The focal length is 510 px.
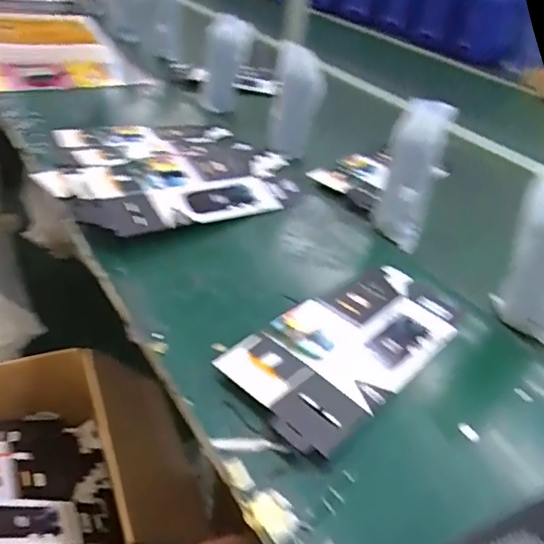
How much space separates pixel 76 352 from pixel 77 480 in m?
0.221

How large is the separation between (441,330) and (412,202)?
241 mm

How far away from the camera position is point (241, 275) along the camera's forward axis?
2.280 ft

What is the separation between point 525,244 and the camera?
62.4 cm

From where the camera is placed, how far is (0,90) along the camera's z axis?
1.173 meters

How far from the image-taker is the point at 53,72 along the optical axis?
1310 mm

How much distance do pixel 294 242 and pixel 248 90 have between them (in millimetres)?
722

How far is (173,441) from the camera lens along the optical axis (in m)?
1.115

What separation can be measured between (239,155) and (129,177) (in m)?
0.219

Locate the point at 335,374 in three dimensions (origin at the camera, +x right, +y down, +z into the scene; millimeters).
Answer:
(65, 105, 527)

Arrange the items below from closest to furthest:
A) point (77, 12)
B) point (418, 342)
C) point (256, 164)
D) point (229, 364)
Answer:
point (229, 364) < point (418, 342) < point (256, 164) < point (77, 12)

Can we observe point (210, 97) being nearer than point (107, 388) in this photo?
No

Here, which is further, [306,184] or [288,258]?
[306,184]

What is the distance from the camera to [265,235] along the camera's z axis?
2.594 feet

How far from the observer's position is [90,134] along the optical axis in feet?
3.137

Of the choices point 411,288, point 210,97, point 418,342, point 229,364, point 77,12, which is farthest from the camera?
point 77,12

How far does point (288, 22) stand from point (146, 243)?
1.269m

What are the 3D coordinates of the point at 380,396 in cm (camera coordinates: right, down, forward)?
(11.1, 12.7, 52.4)

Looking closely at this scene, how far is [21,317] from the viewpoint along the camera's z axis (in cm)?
125.5

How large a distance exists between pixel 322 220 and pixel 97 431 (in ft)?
2.010

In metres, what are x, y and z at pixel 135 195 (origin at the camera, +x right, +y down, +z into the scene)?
(-0.194, -0.109, 0.732)

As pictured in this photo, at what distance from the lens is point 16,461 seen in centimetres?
81.6

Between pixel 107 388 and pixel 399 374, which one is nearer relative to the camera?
pixel 399 374
